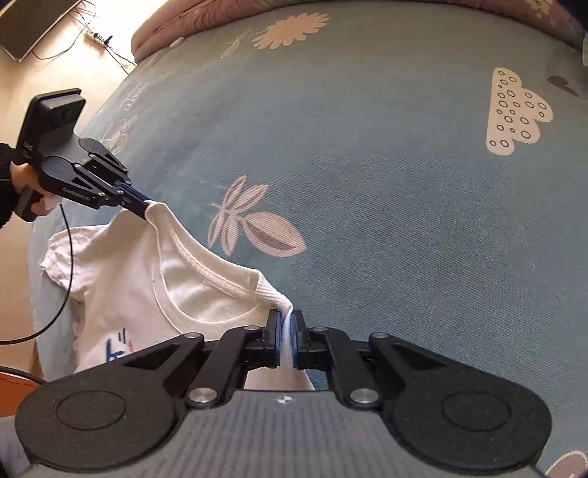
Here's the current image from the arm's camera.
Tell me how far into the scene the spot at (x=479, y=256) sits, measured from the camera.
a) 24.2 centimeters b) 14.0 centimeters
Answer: b
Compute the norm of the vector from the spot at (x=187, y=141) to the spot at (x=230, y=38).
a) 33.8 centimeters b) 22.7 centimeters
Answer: a
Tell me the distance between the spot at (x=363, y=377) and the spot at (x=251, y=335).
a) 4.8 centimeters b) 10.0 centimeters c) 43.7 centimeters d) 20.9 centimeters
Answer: a
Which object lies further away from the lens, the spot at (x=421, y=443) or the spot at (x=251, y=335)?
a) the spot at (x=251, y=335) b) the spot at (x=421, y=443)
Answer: a
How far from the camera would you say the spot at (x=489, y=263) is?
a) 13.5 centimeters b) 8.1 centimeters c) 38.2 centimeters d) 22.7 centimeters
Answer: a
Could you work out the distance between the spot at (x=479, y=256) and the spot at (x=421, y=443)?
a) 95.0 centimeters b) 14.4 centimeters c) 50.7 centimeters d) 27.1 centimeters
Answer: b
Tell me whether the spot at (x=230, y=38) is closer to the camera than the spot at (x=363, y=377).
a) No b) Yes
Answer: a
